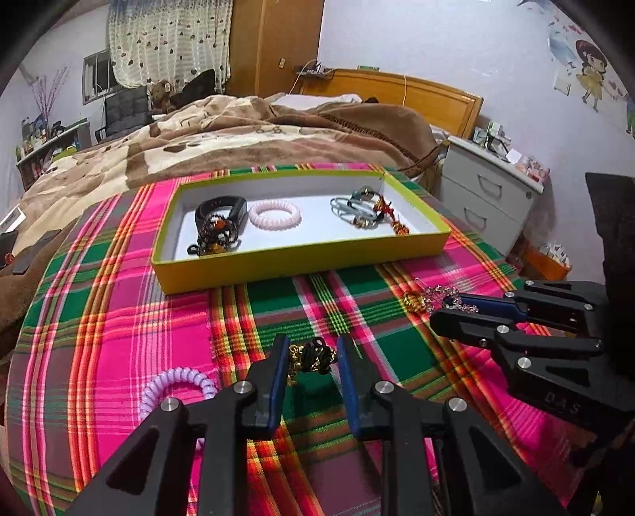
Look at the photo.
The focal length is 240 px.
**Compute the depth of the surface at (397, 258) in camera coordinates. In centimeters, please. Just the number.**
23

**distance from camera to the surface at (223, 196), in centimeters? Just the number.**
26

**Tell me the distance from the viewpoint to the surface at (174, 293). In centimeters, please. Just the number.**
17

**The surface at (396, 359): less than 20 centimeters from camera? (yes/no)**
Yes

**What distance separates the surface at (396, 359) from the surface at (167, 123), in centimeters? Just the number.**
135

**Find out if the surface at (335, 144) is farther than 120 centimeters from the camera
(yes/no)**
No

